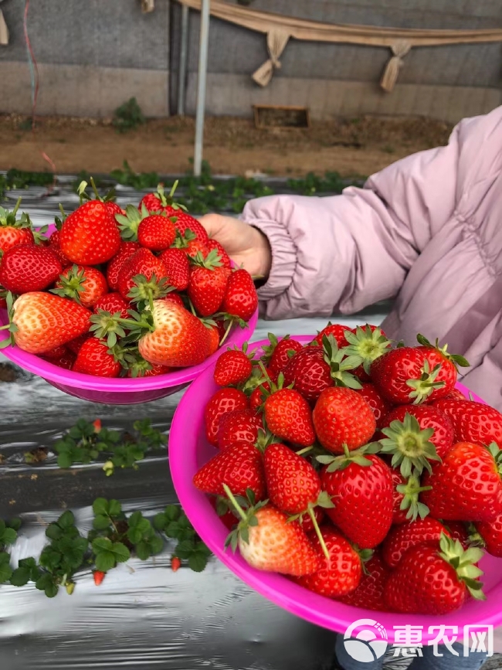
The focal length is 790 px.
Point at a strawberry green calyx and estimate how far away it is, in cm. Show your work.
Location: (409, 446)
Edges: (392, 421), (429, 471)
Size in the image = √((429 - 392)² + (471 - 421)²) = 62 px
Physical size ≈ 3.1 cm
Depth = focal length · physical size / size in the image = 790 · 3.1 / 62 = 39.5 cm
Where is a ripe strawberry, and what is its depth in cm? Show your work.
Location: (434, 579)
Edges: (384, 598), (482, 554)
Size in the image = √((482 - 384)² + (598 - 554)²) = 107 px
Physical size ≈ 5.0 cm
Depth = focal length · physical size / size in the image = 790 · 5.0 / 107 = 36.9 cm
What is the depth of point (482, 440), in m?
0.409
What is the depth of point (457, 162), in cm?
54.6
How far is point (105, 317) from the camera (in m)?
0.481
